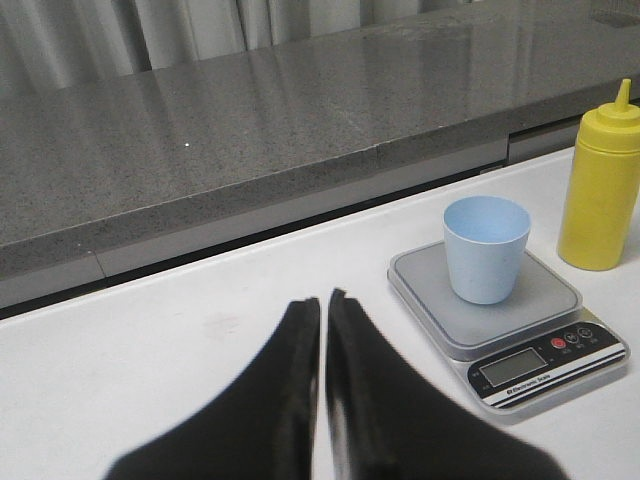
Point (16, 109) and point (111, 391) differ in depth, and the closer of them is point (111, 391).
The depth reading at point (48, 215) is 590 mm.
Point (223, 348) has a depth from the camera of 508 mm.
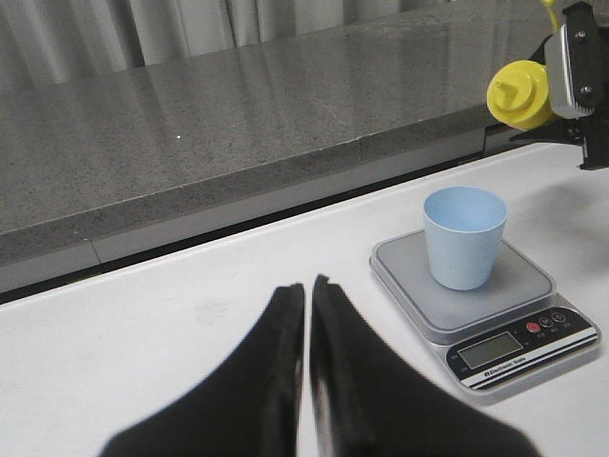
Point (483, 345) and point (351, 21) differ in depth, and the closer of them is point (483, 345).
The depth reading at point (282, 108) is 766 mm.
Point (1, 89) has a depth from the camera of 1041 mm.
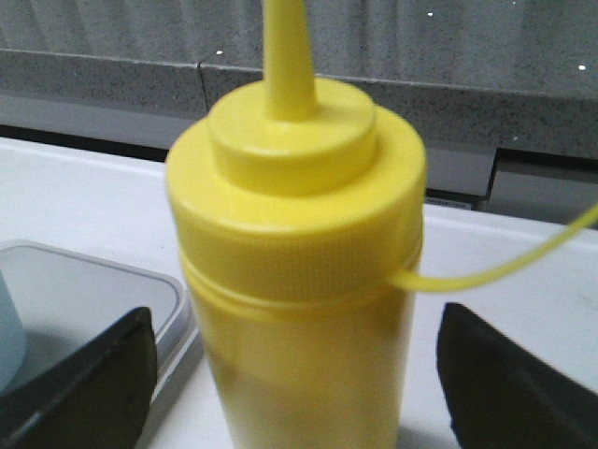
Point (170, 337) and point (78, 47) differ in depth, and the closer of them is point (170, 337).
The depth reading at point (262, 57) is 361 mm.
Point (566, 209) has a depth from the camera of 329 mm.
